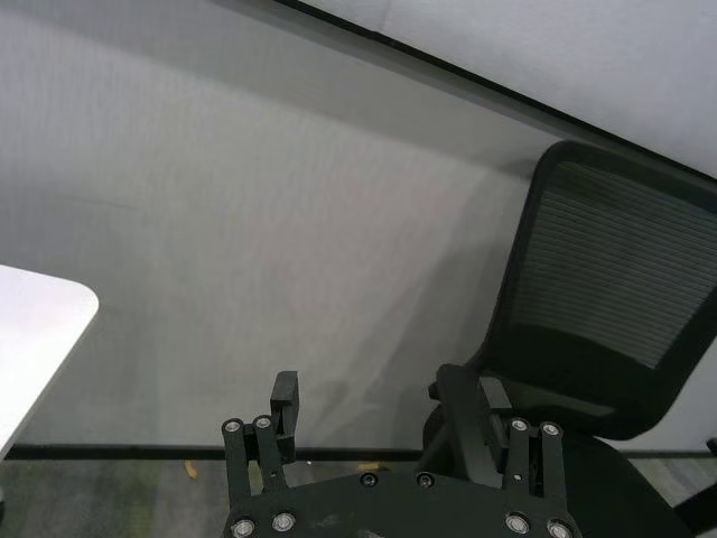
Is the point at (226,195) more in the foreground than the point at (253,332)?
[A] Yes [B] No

[A]

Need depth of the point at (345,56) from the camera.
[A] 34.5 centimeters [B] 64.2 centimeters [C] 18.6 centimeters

[B]

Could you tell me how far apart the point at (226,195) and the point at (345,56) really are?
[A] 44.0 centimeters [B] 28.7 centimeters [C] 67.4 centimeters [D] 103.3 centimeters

[B]

